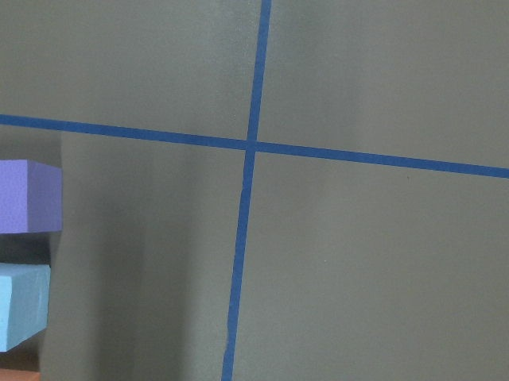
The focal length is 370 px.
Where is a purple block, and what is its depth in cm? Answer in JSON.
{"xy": [28, 194], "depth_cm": 30.4}
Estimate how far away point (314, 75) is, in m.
0.383
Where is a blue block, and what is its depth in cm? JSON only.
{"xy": [22, 305], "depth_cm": 31.3}
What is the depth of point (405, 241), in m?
0.379
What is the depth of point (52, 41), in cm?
37.0
